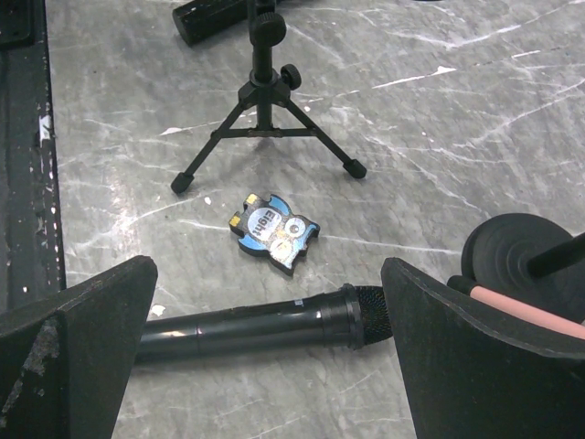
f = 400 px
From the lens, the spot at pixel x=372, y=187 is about 382 millimetres away.
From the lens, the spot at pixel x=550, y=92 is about 436 millimetres away.
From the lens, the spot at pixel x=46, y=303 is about 94 millimetres away.
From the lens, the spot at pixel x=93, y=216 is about 358 millimetres away.
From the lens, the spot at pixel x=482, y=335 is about 78 millimetres away.
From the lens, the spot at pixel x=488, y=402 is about 74 millimetres away.
